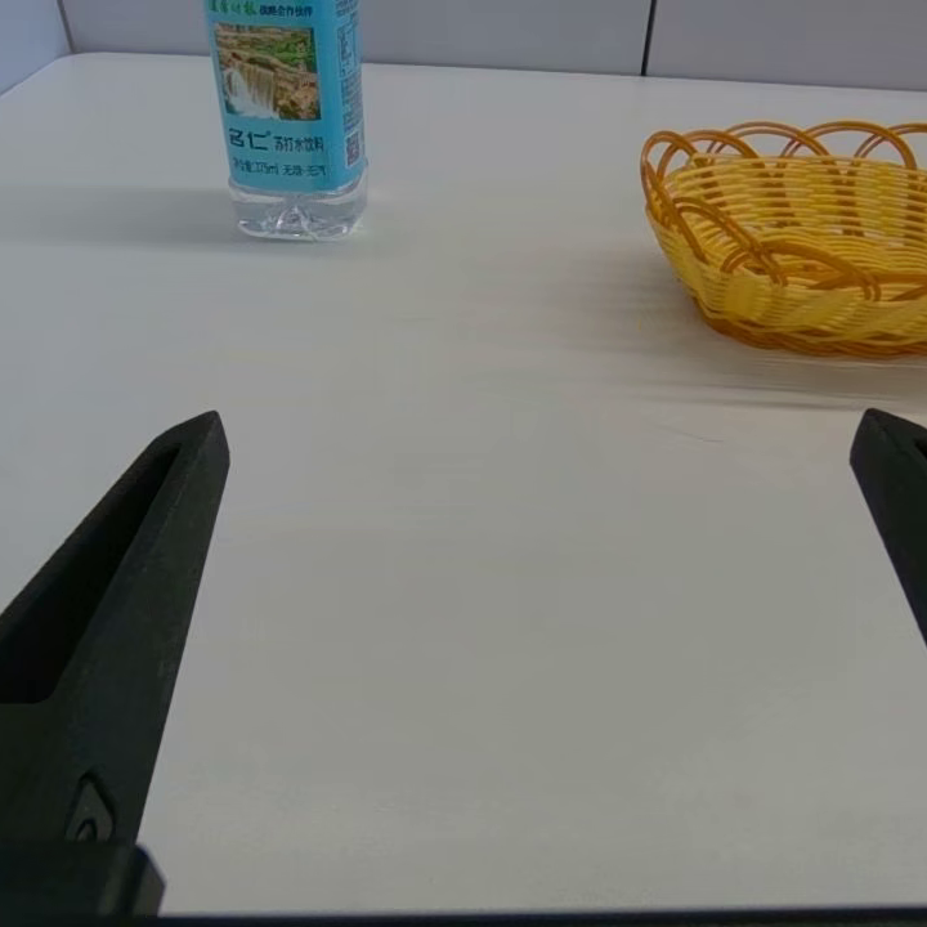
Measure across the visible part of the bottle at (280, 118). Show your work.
Physical size ≈ 5.8 cm
Edges: (223, 121), (362, 115)
Apparent size = √((362 - 223)² + (121 - 115)²) = 139 px
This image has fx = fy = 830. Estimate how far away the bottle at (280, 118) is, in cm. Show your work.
Depth = focal length · physical size / apparent size = 830 · 5.8 / 139 = 34.6 cm
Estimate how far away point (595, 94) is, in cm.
56.0
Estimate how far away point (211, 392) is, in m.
0.29
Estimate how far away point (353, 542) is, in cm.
23.7
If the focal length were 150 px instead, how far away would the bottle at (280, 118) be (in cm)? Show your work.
Depth = focal length · physical size / apparent size = 150 · 5.8 / 139 = 6.3 cm
